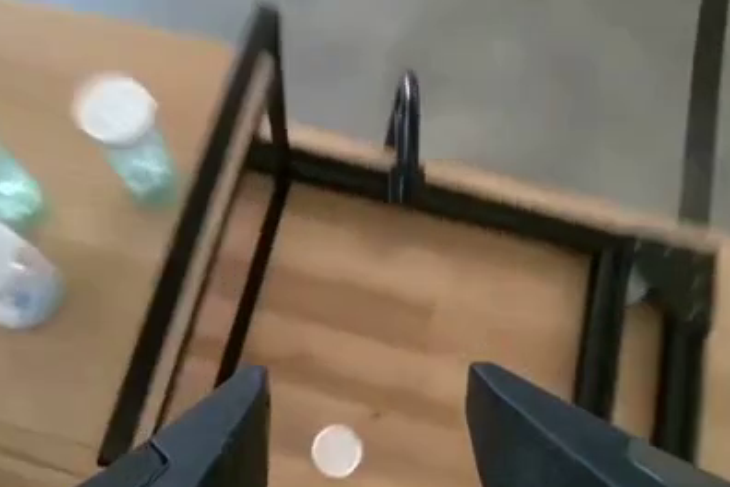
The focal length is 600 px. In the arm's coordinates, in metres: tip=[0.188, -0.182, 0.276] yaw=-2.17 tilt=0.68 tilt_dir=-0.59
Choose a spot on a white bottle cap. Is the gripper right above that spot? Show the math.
White bottle cap: at (338, 451)
Going straight down, the gripper lands at: (342, 454)
Offset right in the picture ≈ -0.003 m
Offset up in the picture ≈ 0.002 m
Picture right, in the arm's axes = (cos(yaw), sin(yaw)) = (cos(-2.17), sin(-2.17)) = (-0.564, -0.826)
Picture up, in the arm's axes = (-sin(yaw), cos(yaw)) = (0.826, -0.564)
Move = offset right × picture right + offset up × picture up = -0.003 × (-0.564, -0.826) + 0.002 × (0.826, -0.564) = (0.003, 0.001) m
Goal = tip + move = (0.188, -0.182) + (0.003, 0.001) = (0.191, -0.181) m
Length of the move = √(0.003² + 0.001²) = 0.003 m
Lined up (within 0.02 m)? 0.003 < 0.02, so yes
